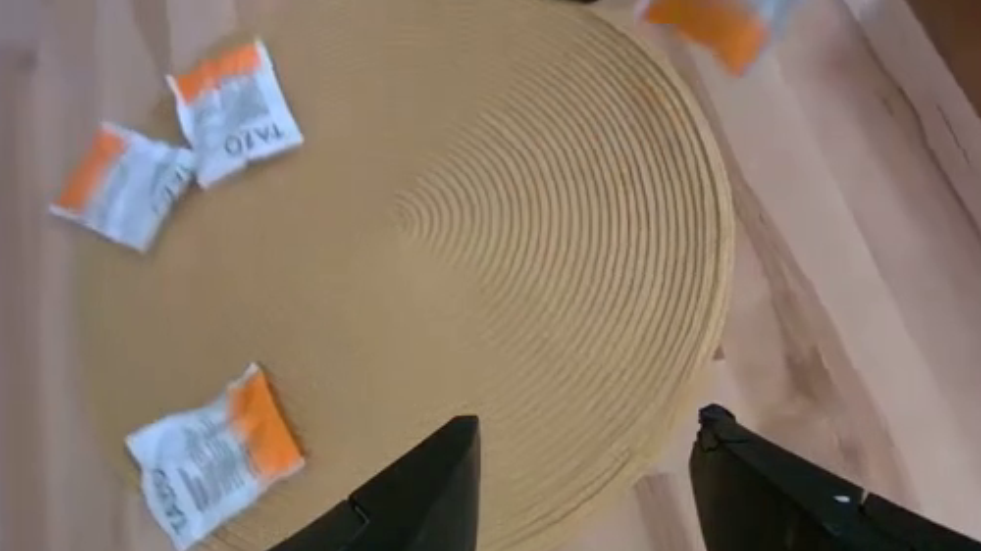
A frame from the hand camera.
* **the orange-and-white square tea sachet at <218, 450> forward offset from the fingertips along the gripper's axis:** 17.9 cm
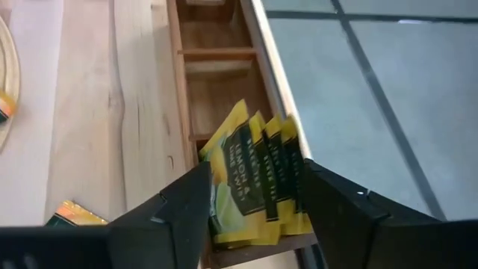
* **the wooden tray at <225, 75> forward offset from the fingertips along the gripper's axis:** 14.2 cm
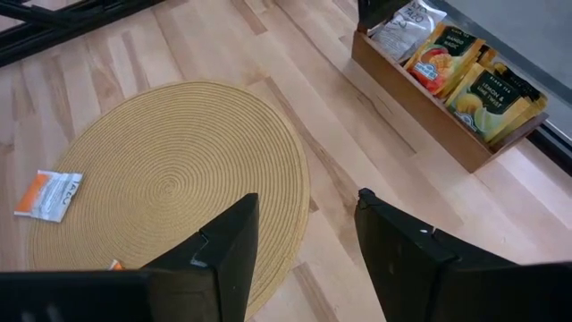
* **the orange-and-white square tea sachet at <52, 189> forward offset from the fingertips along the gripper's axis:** 25.2 cm
